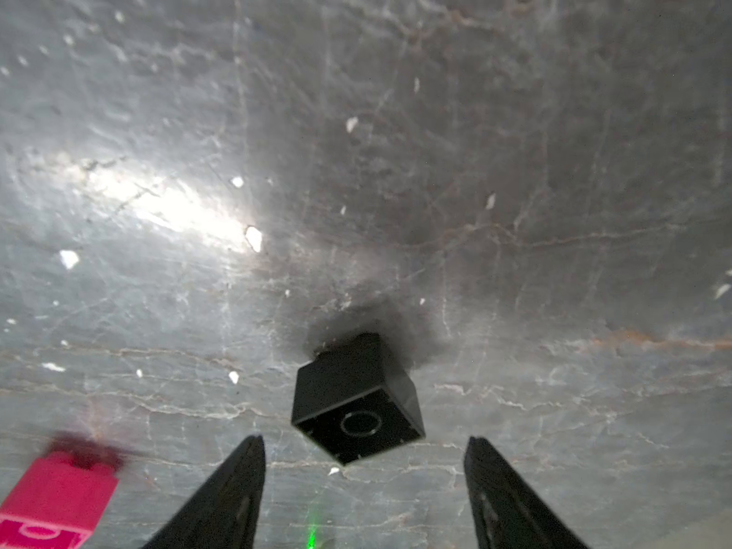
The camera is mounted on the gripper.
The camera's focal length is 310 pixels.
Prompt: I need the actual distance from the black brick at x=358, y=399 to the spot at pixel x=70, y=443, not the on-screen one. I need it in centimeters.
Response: 13.4

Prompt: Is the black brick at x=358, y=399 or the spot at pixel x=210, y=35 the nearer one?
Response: spot at pixel x=210, y=35

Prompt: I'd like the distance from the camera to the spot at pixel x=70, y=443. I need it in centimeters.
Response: 13.4

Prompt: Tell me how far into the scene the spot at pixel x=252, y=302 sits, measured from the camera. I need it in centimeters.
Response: 9.9

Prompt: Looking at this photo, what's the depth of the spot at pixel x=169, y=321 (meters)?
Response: 0.100

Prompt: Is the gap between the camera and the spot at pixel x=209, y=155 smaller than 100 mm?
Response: yes

